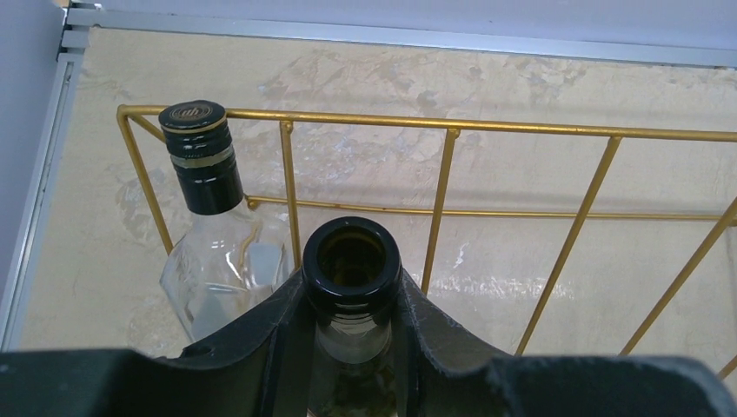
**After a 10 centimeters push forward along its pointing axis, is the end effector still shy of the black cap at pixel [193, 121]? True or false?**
False.

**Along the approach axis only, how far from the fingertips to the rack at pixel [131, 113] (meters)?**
0.082 meters.

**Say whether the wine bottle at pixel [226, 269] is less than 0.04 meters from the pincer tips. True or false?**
False.

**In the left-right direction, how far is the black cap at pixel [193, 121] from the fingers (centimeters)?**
Left by 7.1 centimeters.

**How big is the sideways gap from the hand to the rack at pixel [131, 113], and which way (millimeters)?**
Left by 115 millimeters.

